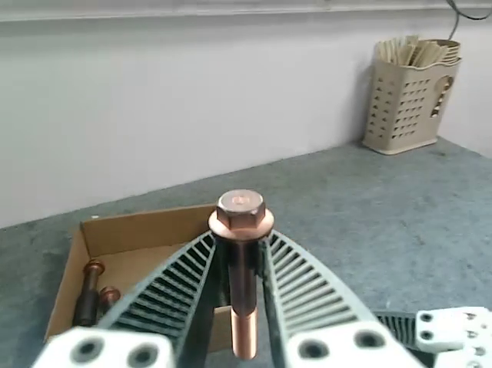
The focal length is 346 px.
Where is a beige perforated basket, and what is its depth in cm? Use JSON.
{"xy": [411, 95], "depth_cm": 58.5}
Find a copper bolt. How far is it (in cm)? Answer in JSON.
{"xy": [242, 285], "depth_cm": 12.1}
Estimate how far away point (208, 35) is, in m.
0.450
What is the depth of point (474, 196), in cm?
51.7
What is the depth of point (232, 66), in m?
0.486
